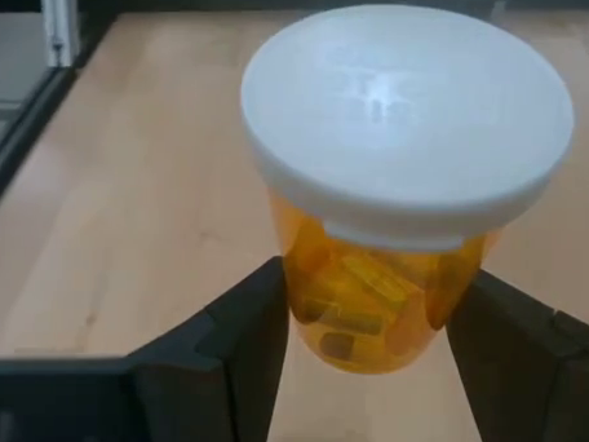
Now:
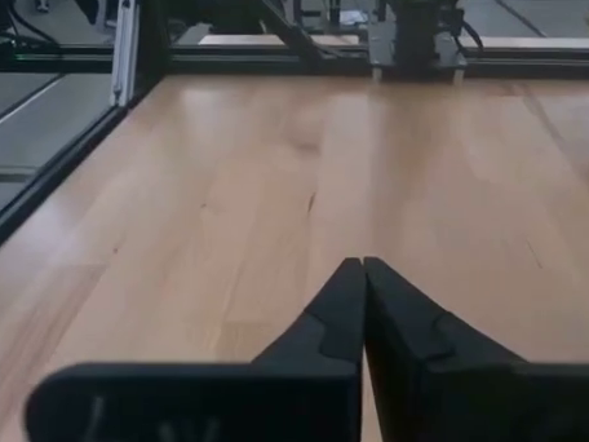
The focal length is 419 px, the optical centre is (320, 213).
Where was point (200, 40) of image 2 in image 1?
out of view
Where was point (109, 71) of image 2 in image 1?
[35, 11]
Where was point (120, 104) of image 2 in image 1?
[64, 63]
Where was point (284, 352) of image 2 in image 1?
on the gripper
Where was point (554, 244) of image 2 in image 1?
out of view
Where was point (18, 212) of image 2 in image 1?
out of view
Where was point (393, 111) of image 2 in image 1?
hidden
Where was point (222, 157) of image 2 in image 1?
[216, 146]
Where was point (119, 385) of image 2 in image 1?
on the gripper
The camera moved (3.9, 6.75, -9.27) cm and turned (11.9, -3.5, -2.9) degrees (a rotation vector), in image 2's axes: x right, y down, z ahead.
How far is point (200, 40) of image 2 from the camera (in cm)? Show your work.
Match in image 1: out of view, so can't triangulate
Estimated depth: about 61.1 cm
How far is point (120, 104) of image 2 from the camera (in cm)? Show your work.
Match in image 1: (64, 63)
Lens distortion: small
Corrected for the turn = (64, 63) rotated by (-11.9, 3.5, 2.9) degrees = (115, 148)
Shift in y = 148 - 104 = 44 px
Pixels from centre = 148 - 213 = -65 px
Depth = (focal length * move down - pixels from centre * move ahead) / shift = (419 * 6.75 - (-65) * (-9.27)) / 44 = (2828.25 - 602.55) / 44 = 2225.7 / 44 = 50.6 cm
